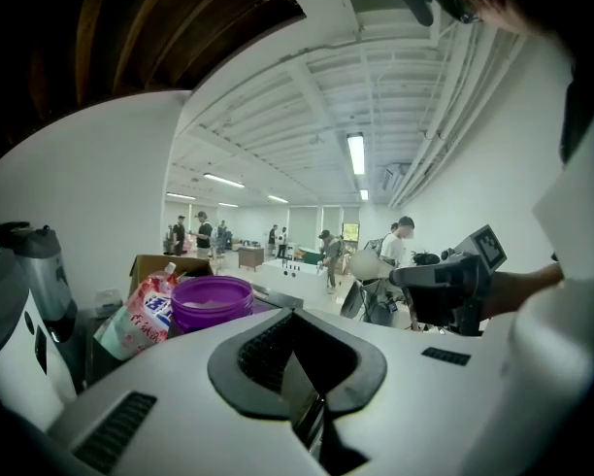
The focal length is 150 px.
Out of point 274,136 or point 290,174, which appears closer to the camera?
point 274,136

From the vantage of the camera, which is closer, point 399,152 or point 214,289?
point 214,289

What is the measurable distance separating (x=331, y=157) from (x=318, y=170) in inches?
27.37

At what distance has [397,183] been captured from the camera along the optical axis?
9.504 ft

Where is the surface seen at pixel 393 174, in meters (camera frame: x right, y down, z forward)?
(1.934, -1.259, 2.517)

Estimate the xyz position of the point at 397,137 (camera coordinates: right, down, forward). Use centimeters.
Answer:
(150.6, -148.2, 169.6)

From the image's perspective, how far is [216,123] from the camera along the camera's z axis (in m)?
1.63

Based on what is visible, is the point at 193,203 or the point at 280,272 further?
the point at 193,203

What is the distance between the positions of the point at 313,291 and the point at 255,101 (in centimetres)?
319.8

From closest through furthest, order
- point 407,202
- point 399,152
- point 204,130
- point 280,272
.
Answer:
point 204,130, point 399,152, point 280,272, point 407,202

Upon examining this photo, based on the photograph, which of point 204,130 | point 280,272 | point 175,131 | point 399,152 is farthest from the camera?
point 280,272

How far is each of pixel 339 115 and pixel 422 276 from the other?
211.3cm

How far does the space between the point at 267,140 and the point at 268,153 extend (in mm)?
479

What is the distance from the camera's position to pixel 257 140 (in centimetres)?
216.1

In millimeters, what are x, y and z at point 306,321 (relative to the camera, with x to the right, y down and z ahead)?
(6, 55, 90)

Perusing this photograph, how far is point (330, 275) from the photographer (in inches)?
136.43

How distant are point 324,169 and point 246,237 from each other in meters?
3.44

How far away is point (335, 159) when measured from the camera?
8.964ft

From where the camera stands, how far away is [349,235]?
454.4cm

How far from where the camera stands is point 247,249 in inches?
174.67

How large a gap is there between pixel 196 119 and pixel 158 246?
148.0 centimetres

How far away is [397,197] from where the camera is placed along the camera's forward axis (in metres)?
3.53

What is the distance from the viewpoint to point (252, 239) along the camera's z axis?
16.499 feet
